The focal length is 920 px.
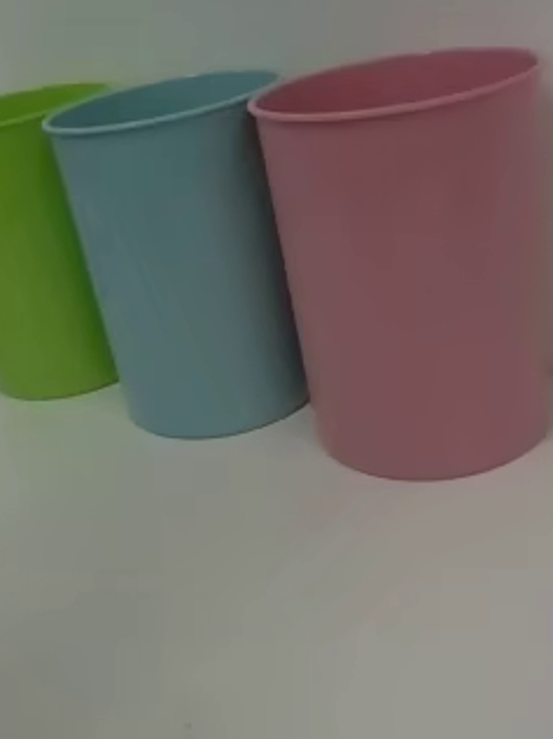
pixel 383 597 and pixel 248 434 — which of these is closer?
pixel 383 597

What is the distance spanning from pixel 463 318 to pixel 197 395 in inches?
7.72

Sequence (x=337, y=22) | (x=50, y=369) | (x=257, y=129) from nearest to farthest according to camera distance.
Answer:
(x=257, y=129)
(x=337, y=22)
(x=50, y=369)

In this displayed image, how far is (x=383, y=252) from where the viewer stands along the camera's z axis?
0.460 m

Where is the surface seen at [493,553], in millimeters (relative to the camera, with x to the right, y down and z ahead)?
(107, 92, 465)

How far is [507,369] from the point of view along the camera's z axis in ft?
1.659

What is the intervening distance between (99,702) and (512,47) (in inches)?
16.09

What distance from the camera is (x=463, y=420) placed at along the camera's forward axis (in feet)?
1.679

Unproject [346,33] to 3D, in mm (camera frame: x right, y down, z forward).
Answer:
(43, -209, 570)

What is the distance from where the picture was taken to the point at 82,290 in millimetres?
667

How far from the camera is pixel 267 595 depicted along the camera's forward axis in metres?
0.470

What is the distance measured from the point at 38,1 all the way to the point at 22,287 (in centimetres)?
22.9

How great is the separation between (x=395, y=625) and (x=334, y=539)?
7.4 centimetres

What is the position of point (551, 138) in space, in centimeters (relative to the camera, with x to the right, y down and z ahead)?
(15.8, -13.4, 53.7)

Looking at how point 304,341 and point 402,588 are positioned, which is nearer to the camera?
point 402,588

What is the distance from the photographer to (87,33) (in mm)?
684

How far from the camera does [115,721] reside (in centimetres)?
41.4

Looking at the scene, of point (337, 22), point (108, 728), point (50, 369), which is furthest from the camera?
point (50, 369)

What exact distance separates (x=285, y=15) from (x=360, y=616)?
0.376 m

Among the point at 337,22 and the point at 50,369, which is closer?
the point at 337,22

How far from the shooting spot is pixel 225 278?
55.7 centimetres

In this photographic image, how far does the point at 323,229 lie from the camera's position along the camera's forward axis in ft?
1.544

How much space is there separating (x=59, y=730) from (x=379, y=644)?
15.1cm
